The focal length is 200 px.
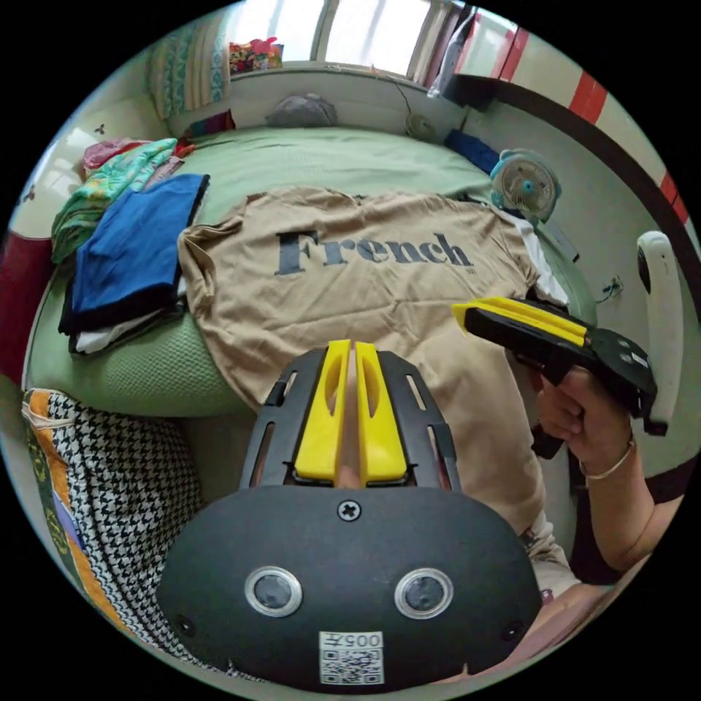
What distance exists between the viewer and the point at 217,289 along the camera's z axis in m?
0.25

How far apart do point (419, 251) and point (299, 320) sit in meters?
0.25

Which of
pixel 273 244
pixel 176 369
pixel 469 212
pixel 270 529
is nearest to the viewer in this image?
pixel 270 529

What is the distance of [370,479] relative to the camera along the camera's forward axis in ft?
0.20

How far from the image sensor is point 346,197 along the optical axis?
13.63 inches

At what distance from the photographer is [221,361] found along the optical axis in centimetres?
22.7

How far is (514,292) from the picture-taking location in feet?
1.05

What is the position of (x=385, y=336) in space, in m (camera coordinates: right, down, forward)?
(0.043, -0.027, 0.265)

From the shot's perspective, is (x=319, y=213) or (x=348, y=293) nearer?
(x=348, y=293)

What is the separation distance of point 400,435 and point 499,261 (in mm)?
475

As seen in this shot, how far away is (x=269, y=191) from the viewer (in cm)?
32.4

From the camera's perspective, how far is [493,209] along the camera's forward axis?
1.208 feet

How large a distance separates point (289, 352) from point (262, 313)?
6.9 centimetres

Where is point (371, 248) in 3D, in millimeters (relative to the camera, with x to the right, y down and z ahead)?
(30, -180, 314)

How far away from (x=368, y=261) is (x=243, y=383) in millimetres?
250

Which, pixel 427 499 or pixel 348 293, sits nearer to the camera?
pixel 427 499

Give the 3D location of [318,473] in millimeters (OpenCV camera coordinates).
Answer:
(-12, 39, 62)

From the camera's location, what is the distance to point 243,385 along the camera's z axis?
227mm

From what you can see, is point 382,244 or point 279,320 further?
point 382,244

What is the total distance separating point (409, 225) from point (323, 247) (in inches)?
7.63

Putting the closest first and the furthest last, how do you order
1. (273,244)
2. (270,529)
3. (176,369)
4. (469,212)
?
(270,529) → (176,369) → (273,244) → (469,212)

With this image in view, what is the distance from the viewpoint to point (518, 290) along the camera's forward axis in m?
0.32

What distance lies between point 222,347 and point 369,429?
23.0 centimetres
